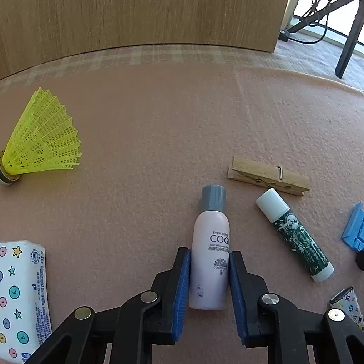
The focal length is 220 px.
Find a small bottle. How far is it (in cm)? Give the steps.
Pixel: (210, 258)
Edge pixels: (191, 246), (230, 248)
Size in pixels = sqrt((230 - 191)^2 + (248 - 246)^2) = 39 px
Actual size ≈ 2.1 cm
Depth = focal length * actual size / size in pixels = 220 * 2.1 / 39 = 11.8 cm
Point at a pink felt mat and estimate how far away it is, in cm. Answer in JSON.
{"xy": [154, 115], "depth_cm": 16.7}
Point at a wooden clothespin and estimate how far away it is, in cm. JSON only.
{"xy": [267, 176], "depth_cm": 14.4}
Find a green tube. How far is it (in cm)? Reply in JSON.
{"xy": [294, 235], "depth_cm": 12.8}
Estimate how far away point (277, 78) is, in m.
0.21
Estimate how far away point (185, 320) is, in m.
0.11
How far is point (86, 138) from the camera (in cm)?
15.0
